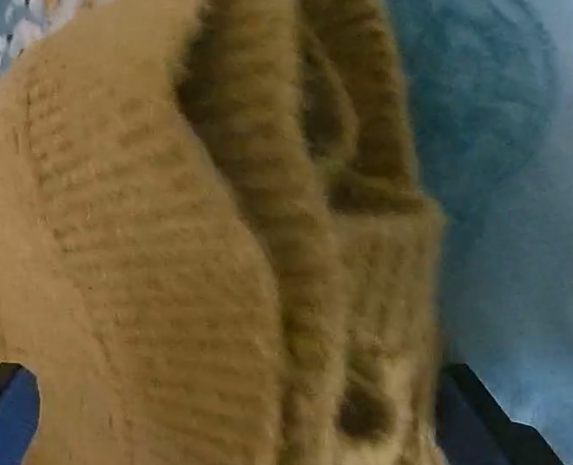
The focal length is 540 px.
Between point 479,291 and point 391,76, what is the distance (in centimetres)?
4.6

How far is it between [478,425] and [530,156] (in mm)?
50

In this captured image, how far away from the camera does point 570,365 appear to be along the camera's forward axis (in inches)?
3.57

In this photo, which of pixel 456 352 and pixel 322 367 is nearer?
pixel 322 367

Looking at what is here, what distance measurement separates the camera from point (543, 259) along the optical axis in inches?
3.66

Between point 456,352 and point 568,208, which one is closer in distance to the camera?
point 568,208

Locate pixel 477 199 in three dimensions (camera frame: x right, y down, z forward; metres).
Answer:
(0.038, -0.006, 0.101)

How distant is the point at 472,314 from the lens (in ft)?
0.348

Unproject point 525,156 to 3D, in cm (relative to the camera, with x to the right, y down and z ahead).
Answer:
(4.5, -1.4, 9.2)

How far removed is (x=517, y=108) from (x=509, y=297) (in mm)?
37

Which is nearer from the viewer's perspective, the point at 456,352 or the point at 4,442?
the point at 4,442

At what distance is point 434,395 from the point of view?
103mm

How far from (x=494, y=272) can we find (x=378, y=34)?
0.169ft

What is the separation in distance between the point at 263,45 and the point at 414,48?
1.63 inches

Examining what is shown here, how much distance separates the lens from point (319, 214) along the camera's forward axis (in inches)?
3.14

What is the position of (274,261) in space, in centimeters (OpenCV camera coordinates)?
(-0.2, 0.4, 8.0)

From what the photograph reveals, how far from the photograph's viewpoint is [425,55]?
4.08 inches

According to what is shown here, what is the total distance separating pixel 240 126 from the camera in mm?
81

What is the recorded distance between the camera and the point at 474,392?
0.095 metres

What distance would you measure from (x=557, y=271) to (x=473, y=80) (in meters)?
0.040

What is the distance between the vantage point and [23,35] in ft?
0.866
